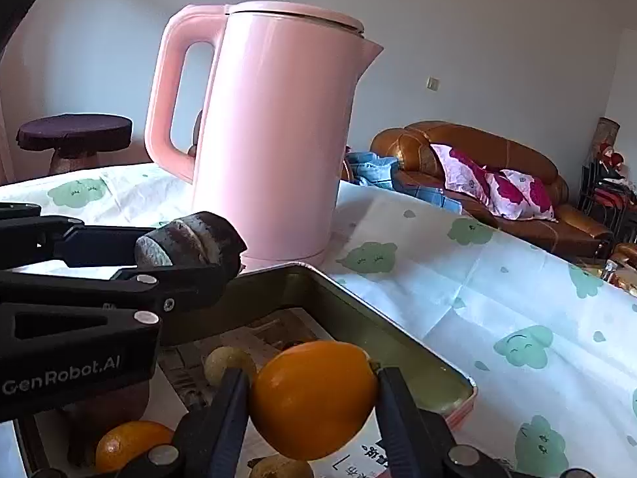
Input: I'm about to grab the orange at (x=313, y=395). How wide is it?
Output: 3.9 centimeters
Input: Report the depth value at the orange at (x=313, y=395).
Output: 10.7 centimeters
